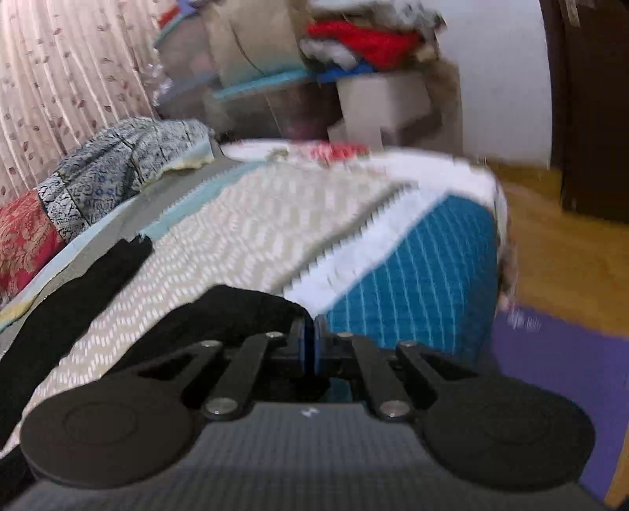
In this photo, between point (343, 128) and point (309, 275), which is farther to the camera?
point (343, 128)

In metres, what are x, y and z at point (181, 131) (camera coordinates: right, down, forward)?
(-0.332, -0.314, 0.619)

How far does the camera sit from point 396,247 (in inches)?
9.15

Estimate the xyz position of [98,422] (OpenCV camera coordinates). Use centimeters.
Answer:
(-4.6, 3.4, 4.2)

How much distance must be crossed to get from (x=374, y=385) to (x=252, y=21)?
661 mm

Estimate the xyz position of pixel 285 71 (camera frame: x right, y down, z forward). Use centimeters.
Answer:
(-6.5, -39.2, 52.3)

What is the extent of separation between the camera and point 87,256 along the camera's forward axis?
0.399 m

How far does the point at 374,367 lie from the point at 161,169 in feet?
2.156

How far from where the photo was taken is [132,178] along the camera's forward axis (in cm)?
57.8

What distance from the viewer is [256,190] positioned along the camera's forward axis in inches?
15.58

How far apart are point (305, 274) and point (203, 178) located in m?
0.372

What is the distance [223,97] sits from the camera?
69.7 cm

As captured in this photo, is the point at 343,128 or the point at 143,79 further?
the point at 143,79

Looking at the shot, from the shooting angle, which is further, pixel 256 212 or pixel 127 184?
pixel 127 184

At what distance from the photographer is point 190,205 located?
0.421 meters

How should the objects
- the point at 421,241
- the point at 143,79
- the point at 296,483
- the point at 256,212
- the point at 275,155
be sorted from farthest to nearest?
the point at 143,79 → the point at 275,155 → the point at 256,212 → the point at 421,241 → the point at 296,483

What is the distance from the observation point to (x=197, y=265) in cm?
29.4

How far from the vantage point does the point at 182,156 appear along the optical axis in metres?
0.575

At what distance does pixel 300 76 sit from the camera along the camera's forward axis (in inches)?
19.88

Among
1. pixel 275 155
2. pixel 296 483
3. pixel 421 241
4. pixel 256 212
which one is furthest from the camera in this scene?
pixel 275 155

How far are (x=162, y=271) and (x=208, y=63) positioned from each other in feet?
2.472

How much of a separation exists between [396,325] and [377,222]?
115 mm

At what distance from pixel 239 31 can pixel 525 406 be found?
2.396ft
